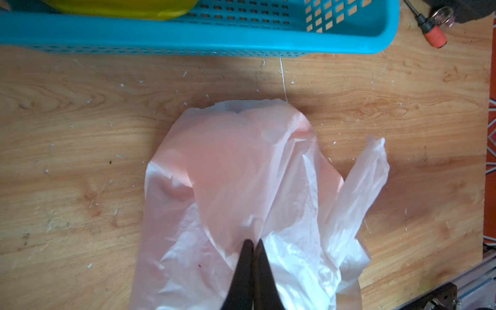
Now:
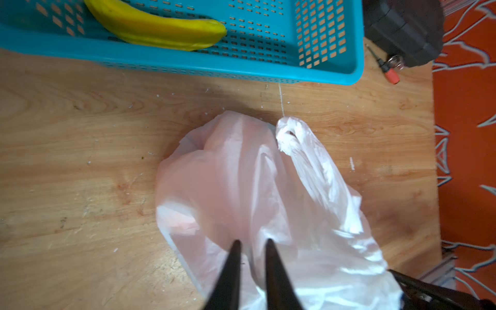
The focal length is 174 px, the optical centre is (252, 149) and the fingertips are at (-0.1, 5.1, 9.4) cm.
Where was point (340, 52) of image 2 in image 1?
[363, 5]
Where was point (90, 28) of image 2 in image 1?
[20, 1]
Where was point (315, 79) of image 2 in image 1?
[327, 48]
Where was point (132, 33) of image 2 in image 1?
[75, 4]
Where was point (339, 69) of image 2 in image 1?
[361, 31]
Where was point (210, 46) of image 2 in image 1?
[184, 13]
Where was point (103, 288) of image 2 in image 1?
[81, 305]
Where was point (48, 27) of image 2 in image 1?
out of view
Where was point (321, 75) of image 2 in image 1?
[336, 42]
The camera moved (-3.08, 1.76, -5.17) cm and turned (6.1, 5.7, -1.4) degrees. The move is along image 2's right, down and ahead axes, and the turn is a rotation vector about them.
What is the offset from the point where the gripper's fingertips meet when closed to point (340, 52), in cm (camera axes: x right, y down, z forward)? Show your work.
Same point in image 1: (363, 5)
Lens distortion: small
With the camera's turn undone = (363, 5) rotated by (-6.1, -5.7, 1.4) degrees = (336, 42)
Shift in y = 42 - 52 = -10 px
Pixels from centre = 42 - 149 = -107 px
Depth = (focal length · move down - pixels from centre · move ahead) / shift = (174 · 1.76 - (-107) · (-5.17)) / (-10) = (306.24 - 553.19) / (-10) = -246.95 / (-10) = 24.7 cm
Right of the camera ≈ 12.5 cm
Down from the camera ≈ -12.8 cm
From the fingertips = (right, down, depth) - fingertips = (12.5, -12.8, 24.7) - (-0.1, 5.1, 9.4) = (12.6, -17.9, 15.3) cm
Between the fingers? no
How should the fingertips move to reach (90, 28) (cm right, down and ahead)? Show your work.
Same point in image 1: (20, 1)
Lens distortion: small
With the camera's turn undone = (20, 1) rotated by (-6.1, -5.7, 1.4) degrees = (-6, 6)
Shift in x = -6 - 90 = -96 px
Pixels from centre = -6 - 252 = -258 px
Depth = (focal length · move right - pixels from centre · move ahead) / shift = (174 · (-3.08) - (-258) · (-5.17)) / (-96) = (-535.92 - 1333.86) / (-96) = -1869.78 / (-96) = 19.5 cm
Right of the camera ≈ -18.2 cm
Down from the camera ≈ -12.6 cm
From the fingertips = (right, down, depth) - fingertips = (-18.2, -12.6, 19.5) - (-0.1, 5.1, 9.4) = (-18.1, -17.7, 10.1) cm
Between the fingers? no
